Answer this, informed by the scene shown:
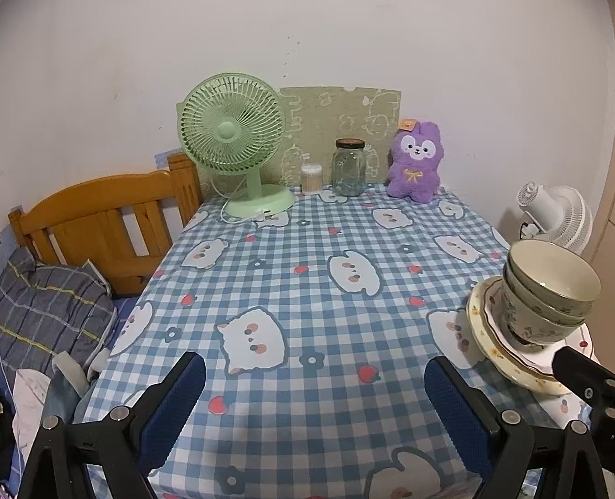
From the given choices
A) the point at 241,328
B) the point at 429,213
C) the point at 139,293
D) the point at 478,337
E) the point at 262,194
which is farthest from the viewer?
the point at 139,293

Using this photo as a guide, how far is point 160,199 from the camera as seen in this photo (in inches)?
29.00

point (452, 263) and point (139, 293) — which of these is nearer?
point (452, 263)

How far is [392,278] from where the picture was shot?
415 mm

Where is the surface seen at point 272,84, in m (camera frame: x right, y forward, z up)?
(-0.089, 0.622, 0.422)

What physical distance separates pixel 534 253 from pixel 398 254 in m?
0.243

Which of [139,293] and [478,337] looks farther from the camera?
[139,293]

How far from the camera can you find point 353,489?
17.0cm

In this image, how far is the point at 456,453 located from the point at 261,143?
0.553 m

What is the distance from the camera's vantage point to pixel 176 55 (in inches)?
21.52

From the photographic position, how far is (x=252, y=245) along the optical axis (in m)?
0.513

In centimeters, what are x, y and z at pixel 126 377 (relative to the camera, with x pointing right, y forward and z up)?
(-22.5, 26.6, -15.1)

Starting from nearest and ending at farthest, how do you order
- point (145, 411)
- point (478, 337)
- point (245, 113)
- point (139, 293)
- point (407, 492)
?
point (145, 411) → point (407, 492) → point (478, 337) → point (245, 113) → point (139, 293)

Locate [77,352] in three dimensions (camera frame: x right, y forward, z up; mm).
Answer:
(-677, 570, -277)

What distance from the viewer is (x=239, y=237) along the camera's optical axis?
1.779 feet

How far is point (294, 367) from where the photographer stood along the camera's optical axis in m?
0.288

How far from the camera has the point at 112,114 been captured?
0.603m

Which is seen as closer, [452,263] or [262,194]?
[452,263]

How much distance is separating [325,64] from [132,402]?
0.771m

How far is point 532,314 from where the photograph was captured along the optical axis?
0.202 metres

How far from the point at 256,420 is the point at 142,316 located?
0.796ft

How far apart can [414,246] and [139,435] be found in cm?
49.9

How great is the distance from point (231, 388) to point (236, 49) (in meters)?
0.728
